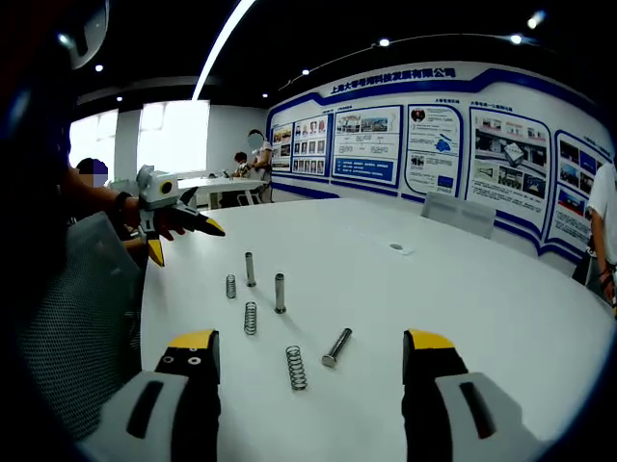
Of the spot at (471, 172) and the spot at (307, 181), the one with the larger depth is the spot at (307, 181).
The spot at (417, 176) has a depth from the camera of 6.7 feet.
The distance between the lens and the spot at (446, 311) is 0.9 feet.
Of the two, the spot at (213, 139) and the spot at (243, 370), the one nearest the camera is the spot at (243, 370).
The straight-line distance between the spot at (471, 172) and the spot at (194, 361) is 7.6 feet.
